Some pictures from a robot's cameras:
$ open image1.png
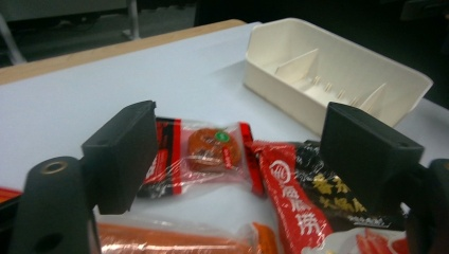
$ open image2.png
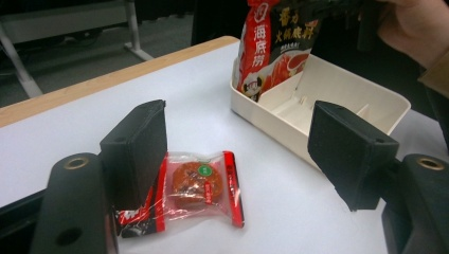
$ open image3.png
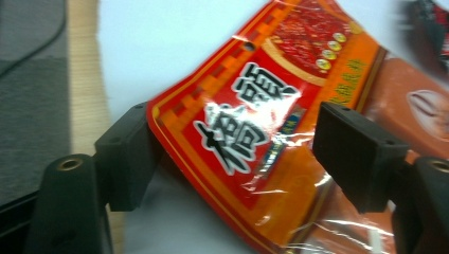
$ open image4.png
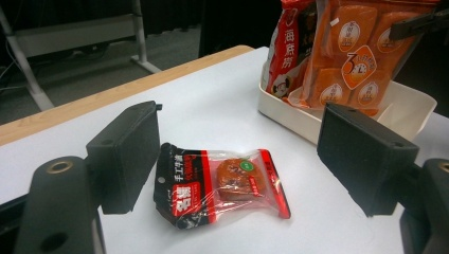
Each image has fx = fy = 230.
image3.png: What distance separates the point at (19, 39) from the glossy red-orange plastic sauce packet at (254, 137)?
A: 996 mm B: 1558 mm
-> A
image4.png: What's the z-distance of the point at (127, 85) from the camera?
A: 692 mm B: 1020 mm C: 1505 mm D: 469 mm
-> D
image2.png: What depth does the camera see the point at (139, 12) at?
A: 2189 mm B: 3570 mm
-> A
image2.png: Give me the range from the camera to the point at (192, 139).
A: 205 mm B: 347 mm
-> B
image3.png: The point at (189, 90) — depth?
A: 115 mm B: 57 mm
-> A
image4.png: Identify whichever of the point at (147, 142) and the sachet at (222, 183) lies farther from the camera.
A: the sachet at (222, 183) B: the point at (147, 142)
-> A
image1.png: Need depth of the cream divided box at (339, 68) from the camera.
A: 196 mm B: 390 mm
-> B
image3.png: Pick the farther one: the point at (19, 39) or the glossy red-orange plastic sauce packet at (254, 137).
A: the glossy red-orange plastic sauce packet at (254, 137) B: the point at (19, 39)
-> B
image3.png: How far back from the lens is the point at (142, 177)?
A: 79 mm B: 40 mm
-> A
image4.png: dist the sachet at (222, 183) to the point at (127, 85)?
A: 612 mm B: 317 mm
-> B
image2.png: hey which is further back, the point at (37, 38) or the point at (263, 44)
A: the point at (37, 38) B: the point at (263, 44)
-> A
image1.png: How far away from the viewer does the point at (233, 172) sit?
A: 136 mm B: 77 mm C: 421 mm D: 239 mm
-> D
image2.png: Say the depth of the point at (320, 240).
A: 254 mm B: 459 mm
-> A
